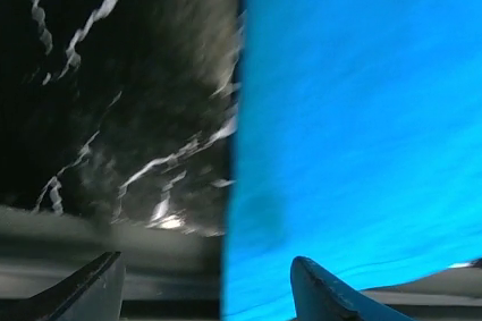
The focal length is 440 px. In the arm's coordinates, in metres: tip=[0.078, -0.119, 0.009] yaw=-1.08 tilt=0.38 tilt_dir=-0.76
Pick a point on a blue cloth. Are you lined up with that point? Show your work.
Blue cloth: pixel (406, 135)
Spot straight below the gripper: (204, 259)
Gap right in the picture ≈ 0.067 m
Gap up in the picture ≈ 0.038 m
Picture right, in the arm's axes = (cos(yaw), sin(yaw)) = (cos(-1.08), sin(-1.08)) = (0.471, -0.882)
Picture up, in the arm's axes = (-sin(yaw), cos(yaw)) = (0.882, 0.471)
Move = gap right × picture right + gap up × picture up = 0.067 × (0.471, -0.882) + 0.038 × (0.882, 0.471) = (0.065, -0.041) m
Target = tip + move = (0.078, -0.119) + (0.065, -0.041) = (0.143, -0.160) m
Length of the move = √(0.065² + (-0.041)²) = 0.077 m
Lined up (within 0.02 m)? 0.077 ≥ 0.02, so no
